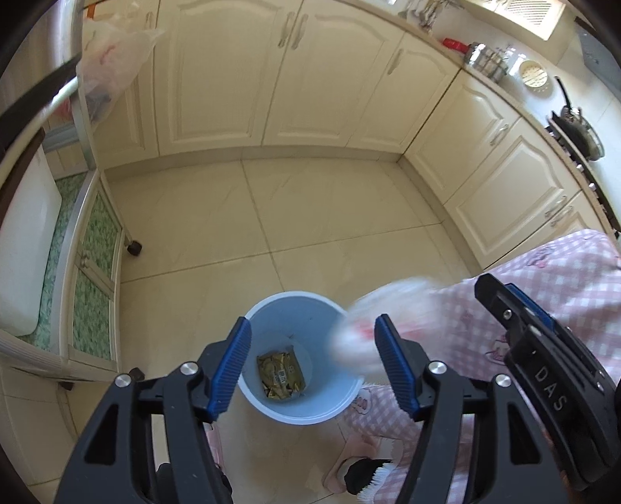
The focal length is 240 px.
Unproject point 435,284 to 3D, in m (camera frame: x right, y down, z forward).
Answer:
(0.537, 0.136, 0.938)

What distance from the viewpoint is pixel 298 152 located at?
1.05 m

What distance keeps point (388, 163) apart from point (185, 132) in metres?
1.11

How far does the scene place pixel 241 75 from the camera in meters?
0.62

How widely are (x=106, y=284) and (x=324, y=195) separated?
33.51 inches

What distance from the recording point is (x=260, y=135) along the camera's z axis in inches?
35.19

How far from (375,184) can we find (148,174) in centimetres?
106.3

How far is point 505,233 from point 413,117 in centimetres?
74.5

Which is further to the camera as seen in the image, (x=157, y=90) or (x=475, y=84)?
(x=475, y=84)

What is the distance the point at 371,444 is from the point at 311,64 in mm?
1215

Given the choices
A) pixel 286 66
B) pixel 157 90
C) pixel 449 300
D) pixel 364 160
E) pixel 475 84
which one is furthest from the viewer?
pixel 364 160

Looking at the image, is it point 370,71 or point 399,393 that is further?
point 370,71

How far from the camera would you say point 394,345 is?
0.294 feet

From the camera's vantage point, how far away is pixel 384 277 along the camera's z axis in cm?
87.1

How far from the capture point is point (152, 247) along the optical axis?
0.66 meters

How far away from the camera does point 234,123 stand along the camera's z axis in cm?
79.6

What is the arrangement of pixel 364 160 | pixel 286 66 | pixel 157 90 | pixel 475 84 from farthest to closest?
pixel 364 160
pixel 475 84
pixel 286 66
pixel 157 90

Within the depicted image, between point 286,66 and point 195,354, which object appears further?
point 286,66

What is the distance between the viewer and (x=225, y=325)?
0.62m

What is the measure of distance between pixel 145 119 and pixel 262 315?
0.77 metres

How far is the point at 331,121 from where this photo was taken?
0.95 meters

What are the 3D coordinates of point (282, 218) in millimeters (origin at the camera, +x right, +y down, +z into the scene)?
(-101, -122, 874)

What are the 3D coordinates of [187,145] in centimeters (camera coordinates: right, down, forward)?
(-47.6, -41.6, 78.6)
